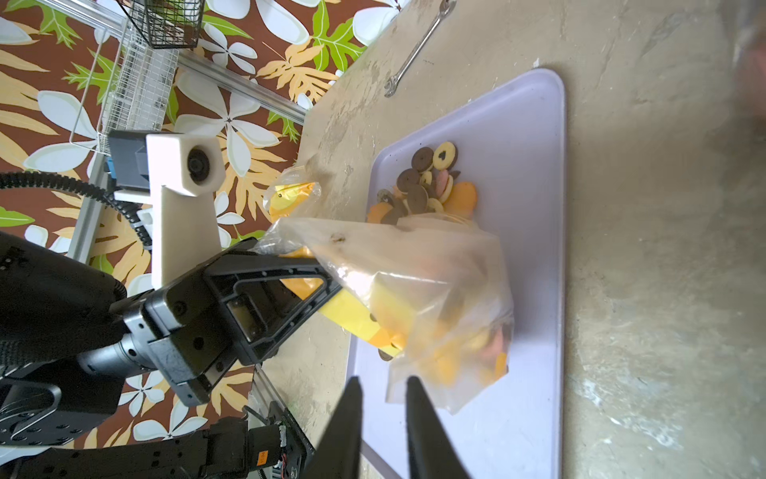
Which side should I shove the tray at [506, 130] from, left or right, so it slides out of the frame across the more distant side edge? Right
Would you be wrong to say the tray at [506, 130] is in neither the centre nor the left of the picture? No
